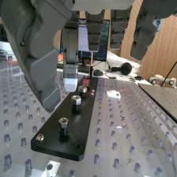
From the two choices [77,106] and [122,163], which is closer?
[122,163]

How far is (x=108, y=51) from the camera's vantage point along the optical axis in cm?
120.1

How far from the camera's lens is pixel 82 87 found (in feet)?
0.948

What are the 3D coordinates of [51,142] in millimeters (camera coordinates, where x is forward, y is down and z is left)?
(137, 52, 48)

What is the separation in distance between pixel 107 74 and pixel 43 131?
3.057 feet

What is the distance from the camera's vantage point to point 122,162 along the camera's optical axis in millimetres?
133

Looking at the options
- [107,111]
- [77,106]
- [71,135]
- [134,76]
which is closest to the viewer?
[71,135]

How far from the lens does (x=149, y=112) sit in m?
0.260

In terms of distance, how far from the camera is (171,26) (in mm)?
2477

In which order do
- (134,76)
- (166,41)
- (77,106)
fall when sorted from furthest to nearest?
(166,41), (134,76), (77,106)

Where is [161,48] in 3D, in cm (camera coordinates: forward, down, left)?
(255.3, -71.0, -171.1)

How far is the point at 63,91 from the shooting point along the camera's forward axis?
0.320 m

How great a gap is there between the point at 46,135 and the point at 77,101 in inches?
3.10

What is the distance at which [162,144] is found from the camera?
6.57 inches

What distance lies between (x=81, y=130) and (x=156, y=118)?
0.569 ft

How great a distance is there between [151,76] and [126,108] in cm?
274.6

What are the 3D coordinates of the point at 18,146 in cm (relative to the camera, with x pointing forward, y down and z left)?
(13.7, 5.6, 9.1)

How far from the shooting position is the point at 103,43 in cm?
113.3

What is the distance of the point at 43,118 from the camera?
7.67 inches

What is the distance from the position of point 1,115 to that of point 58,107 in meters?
0.096

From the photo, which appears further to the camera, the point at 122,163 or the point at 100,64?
the point at 100,64

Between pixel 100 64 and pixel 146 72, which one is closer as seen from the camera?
pixel 100 64

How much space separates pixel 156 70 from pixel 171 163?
2946 mm
